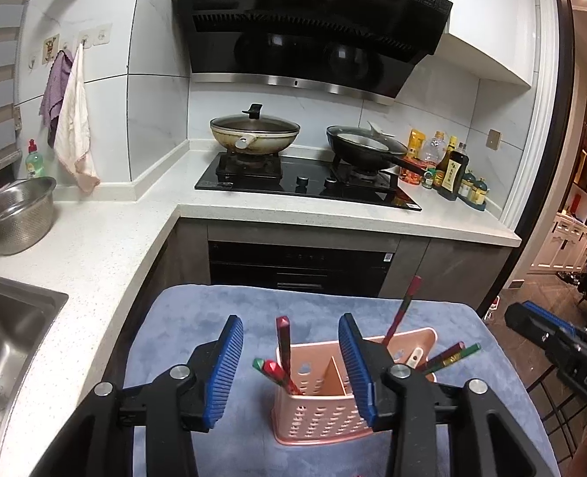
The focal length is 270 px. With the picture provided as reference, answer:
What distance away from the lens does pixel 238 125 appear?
828mm

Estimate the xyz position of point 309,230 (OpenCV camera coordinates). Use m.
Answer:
(0.046, -0.023, 0.769)

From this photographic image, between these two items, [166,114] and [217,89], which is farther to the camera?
[217,89]

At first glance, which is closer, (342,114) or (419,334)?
(419,334)

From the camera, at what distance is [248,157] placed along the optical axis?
3.036ft

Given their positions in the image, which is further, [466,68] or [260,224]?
[466,68]

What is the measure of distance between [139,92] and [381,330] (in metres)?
0.83

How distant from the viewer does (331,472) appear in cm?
23.4

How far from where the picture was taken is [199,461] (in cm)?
22.6

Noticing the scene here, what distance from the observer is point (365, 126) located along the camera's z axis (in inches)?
46.01

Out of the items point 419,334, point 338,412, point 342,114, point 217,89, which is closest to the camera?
point 338,412

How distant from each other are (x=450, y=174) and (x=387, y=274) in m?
0.57

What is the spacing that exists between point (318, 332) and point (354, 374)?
37.4 centimetres

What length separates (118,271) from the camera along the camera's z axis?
42.0 cm

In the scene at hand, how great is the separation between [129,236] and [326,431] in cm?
53.1

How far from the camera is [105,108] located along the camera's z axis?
0.51 metres

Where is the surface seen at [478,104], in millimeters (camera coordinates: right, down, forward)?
(1003, -740, 1077)

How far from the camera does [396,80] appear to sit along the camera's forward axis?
3.083 feet

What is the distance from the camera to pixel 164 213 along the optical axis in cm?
62.2

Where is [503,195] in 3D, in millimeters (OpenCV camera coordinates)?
(974, -210, 957)

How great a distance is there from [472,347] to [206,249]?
0.73 metres

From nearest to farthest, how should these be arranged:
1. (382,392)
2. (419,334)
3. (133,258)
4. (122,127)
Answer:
(382,392) → (419,334) → (133,258) → (122,127)

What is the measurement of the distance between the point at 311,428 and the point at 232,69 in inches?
45.57
